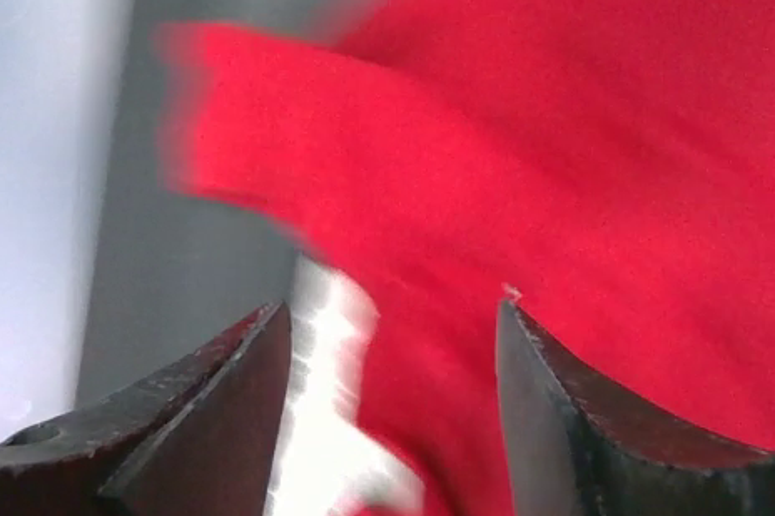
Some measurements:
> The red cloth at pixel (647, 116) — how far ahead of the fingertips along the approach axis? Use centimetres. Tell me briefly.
11.0 cm more.
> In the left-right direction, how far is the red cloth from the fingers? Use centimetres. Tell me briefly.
Probably 9.1 cm to the right.
